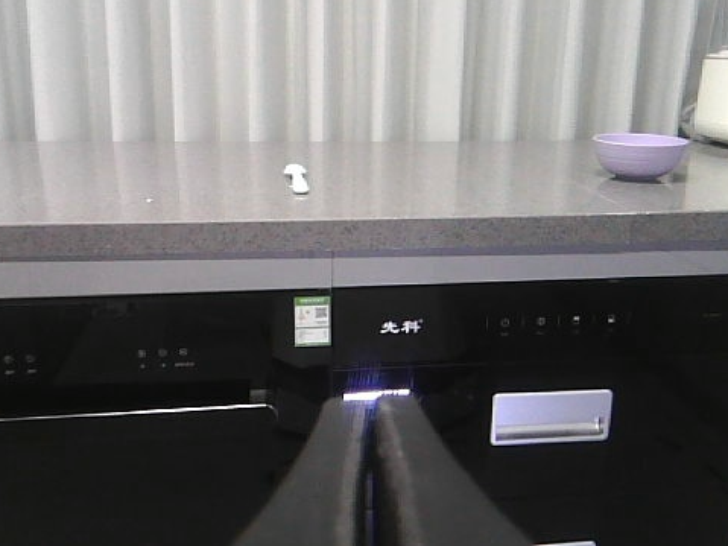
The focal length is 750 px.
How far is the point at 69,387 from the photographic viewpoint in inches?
35.24

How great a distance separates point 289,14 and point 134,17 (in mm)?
288

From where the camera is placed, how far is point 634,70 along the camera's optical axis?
149.1 centimetres

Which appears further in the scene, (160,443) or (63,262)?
(160,443)

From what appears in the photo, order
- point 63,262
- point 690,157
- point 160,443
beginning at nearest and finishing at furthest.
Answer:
point 63,262 → point 160,443 → point 690,157

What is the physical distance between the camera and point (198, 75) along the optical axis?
143.0 centimetres

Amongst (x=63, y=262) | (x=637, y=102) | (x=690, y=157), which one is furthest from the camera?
(x=637, y=102)

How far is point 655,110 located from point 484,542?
1634 mm

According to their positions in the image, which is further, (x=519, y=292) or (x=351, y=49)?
(x=351, y=49)

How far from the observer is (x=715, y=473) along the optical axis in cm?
105.6

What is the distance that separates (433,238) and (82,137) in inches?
34.64

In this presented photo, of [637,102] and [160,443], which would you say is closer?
[160,443]

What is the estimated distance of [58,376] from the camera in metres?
0.889

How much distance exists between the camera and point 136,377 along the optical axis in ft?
2.963

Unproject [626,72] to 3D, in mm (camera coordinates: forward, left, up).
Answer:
(1495, -525, 401)

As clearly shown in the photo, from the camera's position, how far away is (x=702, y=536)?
1089 mm

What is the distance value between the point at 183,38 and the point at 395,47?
1.315 ft

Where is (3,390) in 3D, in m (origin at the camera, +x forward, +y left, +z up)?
(0.885, 0.419, -0.136)

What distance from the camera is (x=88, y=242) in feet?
2.762

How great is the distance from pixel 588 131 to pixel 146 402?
107.1 cm

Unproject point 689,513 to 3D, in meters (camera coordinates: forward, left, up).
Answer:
(1.073, -0.458, -0.338)

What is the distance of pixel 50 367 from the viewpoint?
884mm

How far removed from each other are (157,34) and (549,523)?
1.092 metres
